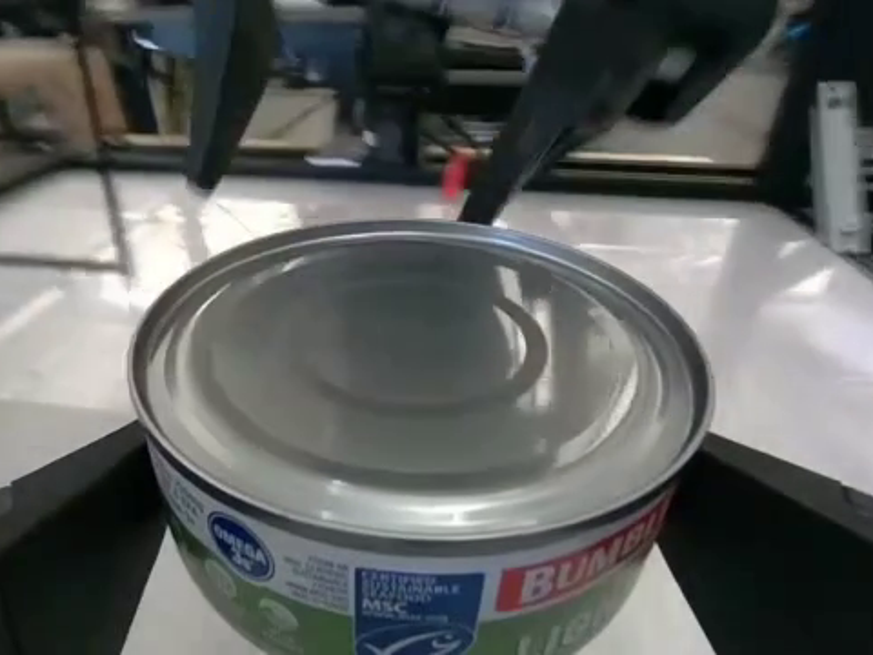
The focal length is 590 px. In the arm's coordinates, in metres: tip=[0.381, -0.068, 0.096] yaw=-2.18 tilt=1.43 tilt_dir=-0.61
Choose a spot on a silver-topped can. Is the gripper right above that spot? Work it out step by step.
Silver-topped can: at (422, 388)
Where the gripper would land: (407, 436)
Offset right in the image ~ -0.001 m
Offset up in the image ~ -0.015 m, ignoring height (the point only appears above the landing spot because of the viewpoint)
Image right, in the arm's axes = (cos(yaw), sin(yaw)) = (cos(-2.18), sin(-2.18)) = (-0.572, -0.820)
Image up, in the arm's axes = (-sin(yaw), cos(yaw)) = (0.820, -0.572)
Move = offset right * image right + offset up * image up = -0.001 * (-0.572, -0.820) + (-0.015) * (0.820, -0.572) = (-0.012, 0.009) m
Goal = tip + move = (0.381, -0.068) + (-0.012, 0.009) = (0.369, -0.059) m
Distance to move = sqrt((-0.012)**2 + 0.009**2) = 0.015 m
Lined up (within 0.02 m)? 0.015 < 0.02, so yes
